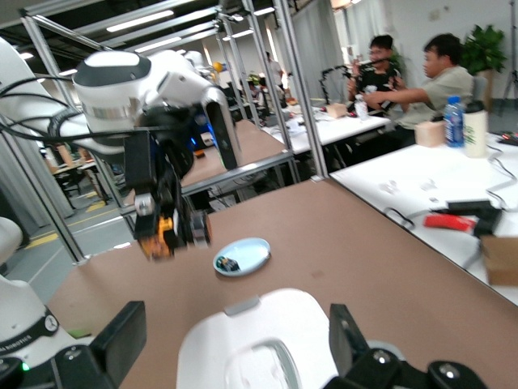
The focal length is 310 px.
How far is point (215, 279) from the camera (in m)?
0.94
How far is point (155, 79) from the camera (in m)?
0.38
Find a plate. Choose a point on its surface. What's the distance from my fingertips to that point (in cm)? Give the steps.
Where the fingertips would meet: pixel (240, 310), depth ≈ 16.4 cm
Plate: pixel (251, 251), depth ≈ 101.0 cm
Forward = object depth - fingertip depth = 101.0 - 16.4 = 84.6 cm
Right of the fingertips ≈ -2.0 cm
Down from the fingertips ≈ 12.0 cm
Total distance = sqrt(forward^2 + right^2 + down^2) = sqrt(84.6^2 + (-2.0)^2 + 12.0^2) = 85.5 cm
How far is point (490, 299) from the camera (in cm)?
59.7
